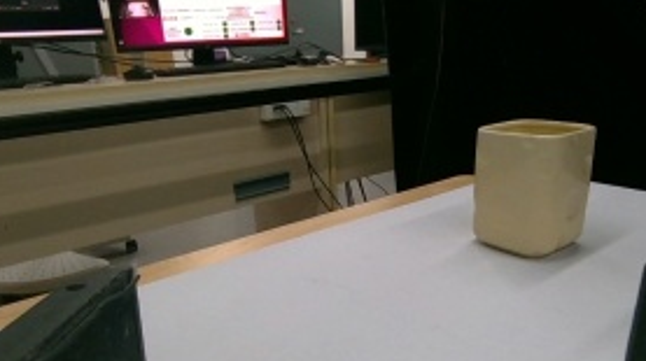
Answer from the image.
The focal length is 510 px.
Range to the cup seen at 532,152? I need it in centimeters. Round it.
42
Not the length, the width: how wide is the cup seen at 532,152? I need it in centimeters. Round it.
10
